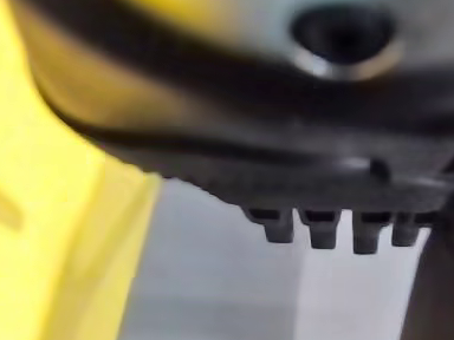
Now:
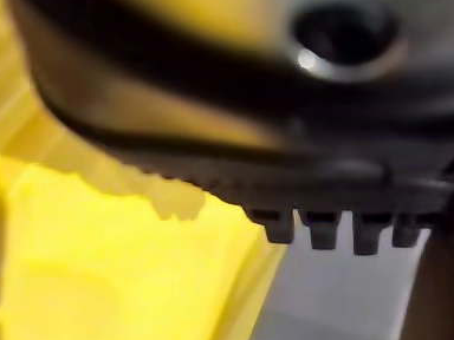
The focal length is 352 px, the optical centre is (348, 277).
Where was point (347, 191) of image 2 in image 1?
on the gripper
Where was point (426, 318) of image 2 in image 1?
on the gripper
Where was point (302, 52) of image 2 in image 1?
moved
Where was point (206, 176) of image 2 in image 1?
on the gripper
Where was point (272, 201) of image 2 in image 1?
on the gripper
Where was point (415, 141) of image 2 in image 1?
on the gripper
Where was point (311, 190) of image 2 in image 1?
on the gripper
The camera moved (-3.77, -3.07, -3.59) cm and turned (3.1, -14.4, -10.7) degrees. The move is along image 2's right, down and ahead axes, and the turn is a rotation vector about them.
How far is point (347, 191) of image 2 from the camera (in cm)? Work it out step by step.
In image 1: it moves with the camera, so can't triangulate
Depth ≈ 7.2 cm
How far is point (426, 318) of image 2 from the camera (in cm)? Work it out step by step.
In image 1: it moves with the camera, so can't triangulate
Depth ≈ 6.7 cm
